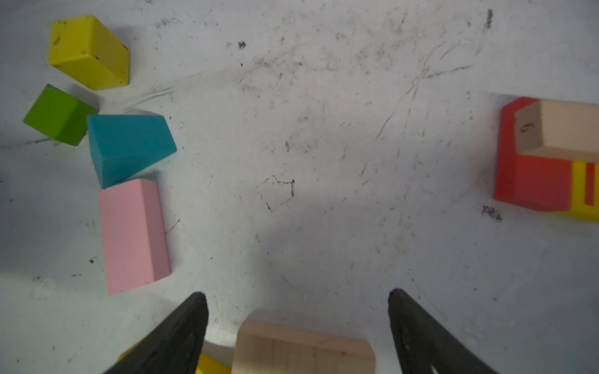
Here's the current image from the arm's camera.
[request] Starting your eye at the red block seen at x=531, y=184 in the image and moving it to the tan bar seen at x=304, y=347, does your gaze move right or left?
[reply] Left.
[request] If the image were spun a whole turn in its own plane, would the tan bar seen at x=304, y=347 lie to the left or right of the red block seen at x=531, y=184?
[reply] Left.
